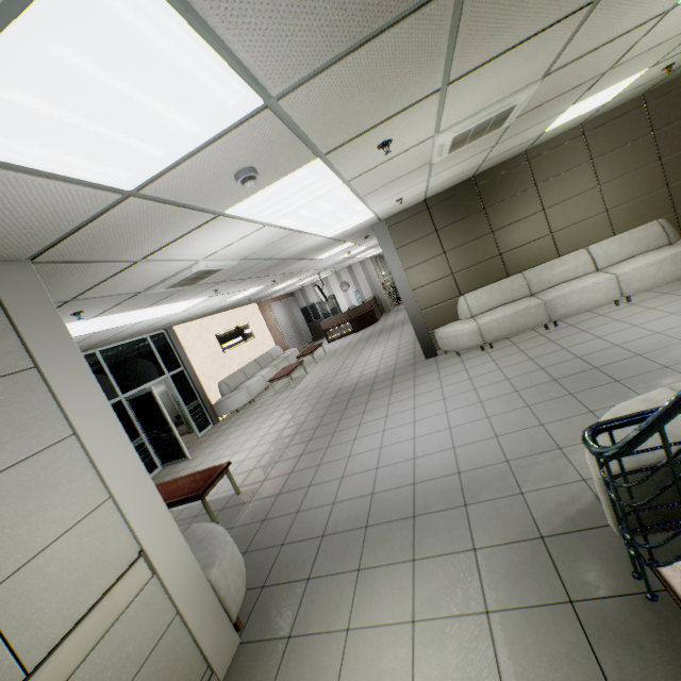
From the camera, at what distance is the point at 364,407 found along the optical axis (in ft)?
21.9

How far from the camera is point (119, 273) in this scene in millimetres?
3402

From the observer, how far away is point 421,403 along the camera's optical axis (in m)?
5.70

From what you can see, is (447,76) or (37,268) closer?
(447,76)

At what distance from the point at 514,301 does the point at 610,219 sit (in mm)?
2273

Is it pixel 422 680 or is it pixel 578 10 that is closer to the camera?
pixel 422 680

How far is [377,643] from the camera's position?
90.7 inches

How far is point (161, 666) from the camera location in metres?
2.20

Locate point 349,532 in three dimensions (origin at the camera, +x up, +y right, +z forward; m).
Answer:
(-1.95, 0.09, 3.45)

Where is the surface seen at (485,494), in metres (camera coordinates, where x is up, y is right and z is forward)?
(-1.43, 1.36, 3.18)

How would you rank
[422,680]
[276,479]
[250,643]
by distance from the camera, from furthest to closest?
[276,479] → [250,643] → [422,680]

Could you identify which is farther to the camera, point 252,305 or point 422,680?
point 252,305

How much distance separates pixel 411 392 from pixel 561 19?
517cm

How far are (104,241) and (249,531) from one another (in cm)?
359

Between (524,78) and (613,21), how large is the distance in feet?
2.04

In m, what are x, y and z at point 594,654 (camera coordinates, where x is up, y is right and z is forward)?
(-1.65, 1.33, 1.79)

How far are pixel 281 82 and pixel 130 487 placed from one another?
2689mm

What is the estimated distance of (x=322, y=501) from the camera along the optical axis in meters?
4.17

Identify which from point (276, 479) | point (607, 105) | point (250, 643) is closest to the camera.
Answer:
point (250, 643)

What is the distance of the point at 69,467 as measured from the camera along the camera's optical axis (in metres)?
2.13

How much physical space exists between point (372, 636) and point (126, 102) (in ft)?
11.0

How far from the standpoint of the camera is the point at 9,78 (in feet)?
3.52

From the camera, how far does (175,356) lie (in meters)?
10.2
